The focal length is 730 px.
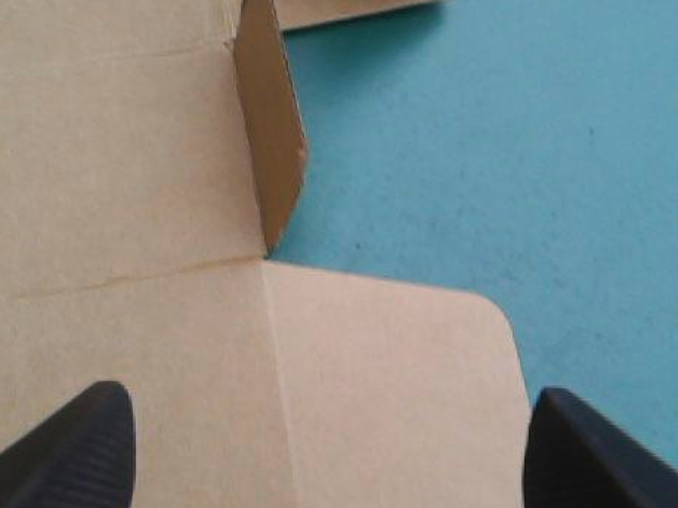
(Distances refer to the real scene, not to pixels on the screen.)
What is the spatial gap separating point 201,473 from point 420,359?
9.9cm

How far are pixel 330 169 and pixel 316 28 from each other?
67mm

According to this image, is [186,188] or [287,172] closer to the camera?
[287,172]

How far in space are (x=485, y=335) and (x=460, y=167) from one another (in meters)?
0.075

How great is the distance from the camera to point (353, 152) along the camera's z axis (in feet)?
1.057

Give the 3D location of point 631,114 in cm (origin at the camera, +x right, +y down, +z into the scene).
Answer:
(13.1, -6.3, 33.3)

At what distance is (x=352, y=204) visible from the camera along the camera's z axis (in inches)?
12.50

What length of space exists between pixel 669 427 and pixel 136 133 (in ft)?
0.839

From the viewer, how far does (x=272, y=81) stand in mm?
269

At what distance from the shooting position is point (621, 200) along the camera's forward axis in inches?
12.77

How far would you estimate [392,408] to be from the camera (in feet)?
0.985

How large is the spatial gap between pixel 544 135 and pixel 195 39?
162mm

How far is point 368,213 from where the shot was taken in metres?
0.317

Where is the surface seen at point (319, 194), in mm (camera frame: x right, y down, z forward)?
(-8, -26, 317)

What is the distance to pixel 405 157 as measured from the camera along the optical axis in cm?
32.3

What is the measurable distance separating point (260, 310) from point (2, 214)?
4.58 inches

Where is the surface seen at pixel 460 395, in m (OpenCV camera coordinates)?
(0.050, 0.058, 0.303)

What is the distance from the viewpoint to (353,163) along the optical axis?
321mm

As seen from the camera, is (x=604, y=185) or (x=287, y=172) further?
(x=604, y=185)

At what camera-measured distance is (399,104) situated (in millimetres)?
328
